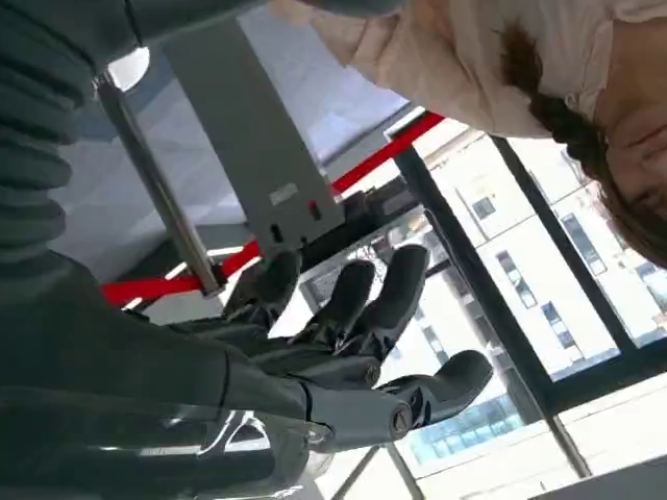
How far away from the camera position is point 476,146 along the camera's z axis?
320.1cm

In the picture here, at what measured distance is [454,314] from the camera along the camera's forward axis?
11.001 ft

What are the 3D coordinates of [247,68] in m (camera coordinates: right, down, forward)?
(-0.198, -0.423, 1.067)

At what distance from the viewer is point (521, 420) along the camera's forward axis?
10.495ft

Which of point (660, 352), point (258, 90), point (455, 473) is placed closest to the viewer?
point (258, 90)

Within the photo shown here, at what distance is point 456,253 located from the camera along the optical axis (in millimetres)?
3235

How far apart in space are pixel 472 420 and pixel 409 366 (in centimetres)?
62.5

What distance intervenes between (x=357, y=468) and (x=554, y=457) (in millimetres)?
1422

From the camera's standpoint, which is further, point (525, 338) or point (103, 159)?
point (525, 338)

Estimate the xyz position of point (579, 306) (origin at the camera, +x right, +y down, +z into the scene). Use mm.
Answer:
(1685, 389, 2952)

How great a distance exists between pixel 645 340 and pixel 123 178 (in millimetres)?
3222

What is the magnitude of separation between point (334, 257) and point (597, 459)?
3.117 meters

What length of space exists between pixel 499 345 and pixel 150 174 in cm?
271.8

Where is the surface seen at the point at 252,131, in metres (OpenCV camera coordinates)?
(-0.182, -0.270, 1.050)

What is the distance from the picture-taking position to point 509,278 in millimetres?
3145

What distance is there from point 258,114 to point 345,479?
112.64 inches

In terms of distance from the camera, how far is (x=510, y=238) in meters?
3.130

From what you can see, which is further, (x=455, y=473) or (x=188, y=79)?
(x=455, y=473)

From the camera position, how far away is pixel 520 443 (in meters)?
3.212

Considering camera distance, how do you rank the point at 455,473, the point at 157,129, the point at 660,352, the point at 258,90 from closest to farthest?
the point at 258,90 < the point at 157,129 < the point at 660,352 < the point at 455,473

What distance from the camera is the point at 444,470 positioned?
347.5 cm

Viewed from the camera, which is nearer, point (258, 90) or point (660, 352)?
point (258, 90)

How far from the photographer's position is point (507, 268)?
3.147 meters
